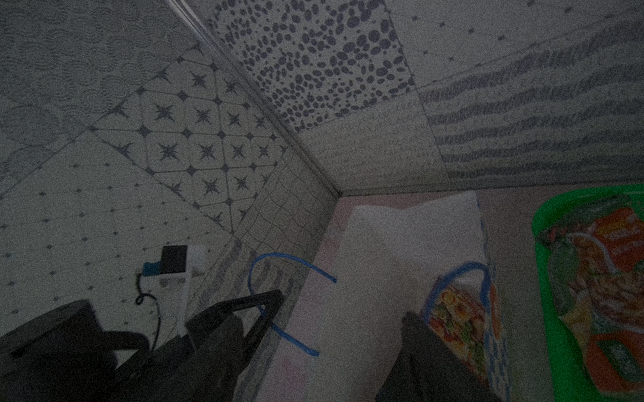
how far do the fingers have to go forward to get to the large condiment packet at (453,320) Still 137 mm.
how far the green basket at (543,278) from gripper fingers Approximately 365 mm.
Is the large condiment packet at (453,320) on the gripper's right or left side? Pretty sure it's right.
